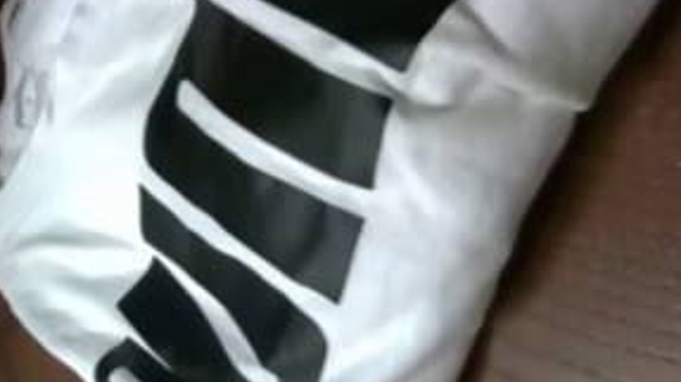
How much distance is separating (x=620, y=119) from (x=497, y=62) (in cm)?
4.2

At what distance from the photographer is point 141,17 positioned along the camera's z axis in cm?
22.6

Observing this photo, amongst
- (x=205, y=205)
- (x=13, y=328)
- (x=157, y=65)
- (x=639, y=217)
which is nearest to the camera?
(x=639, y=217)

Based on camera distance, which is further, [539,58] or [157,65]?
[157,65]

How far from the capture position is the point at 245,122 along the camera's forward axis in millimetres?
183

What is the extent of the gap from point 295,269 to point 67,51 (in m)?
0.12

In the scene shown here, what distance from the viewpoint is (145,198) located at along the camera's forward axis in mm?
221

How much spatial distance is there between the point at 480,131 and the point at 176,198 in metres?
0.09

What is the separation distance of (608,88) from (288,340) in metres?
0.09

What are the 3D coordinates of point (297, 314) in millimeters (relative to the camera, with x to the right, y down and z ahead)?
(-10, 29, 178)

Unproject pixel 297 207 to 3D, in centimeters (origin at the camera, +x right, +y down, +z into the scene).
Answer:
(-1.0, 0.4, 17.5)

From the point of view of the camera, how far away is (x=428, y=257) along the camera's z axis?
162 mm

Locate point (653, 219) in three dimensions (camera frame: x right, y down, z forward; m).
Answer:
(0.065, 0.007, 0.172)

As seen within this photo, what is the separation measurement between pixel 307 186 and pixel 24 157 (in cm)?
14.3

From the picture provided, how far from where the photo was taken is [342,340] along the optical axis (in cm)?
17.2

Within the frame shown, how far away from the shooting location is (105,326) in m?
0.24

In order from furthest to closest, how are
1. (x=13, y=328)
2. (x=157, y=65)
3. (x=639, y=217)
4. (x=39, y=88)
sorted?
(x=13, y=328), (x=39, y=88), (x=157, y=65), (x=639, y=217)

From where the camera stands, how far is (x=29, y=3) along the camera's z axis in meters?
0.27

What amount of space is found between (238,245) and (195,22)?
0.06 metres

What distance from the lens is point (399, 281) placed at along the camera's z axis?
0.17 metres

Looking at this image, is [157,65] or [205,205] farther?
[157,65]

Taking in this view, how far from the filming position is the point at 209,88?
0.19 m

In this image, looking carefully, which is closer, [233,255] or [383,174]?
[383,174]
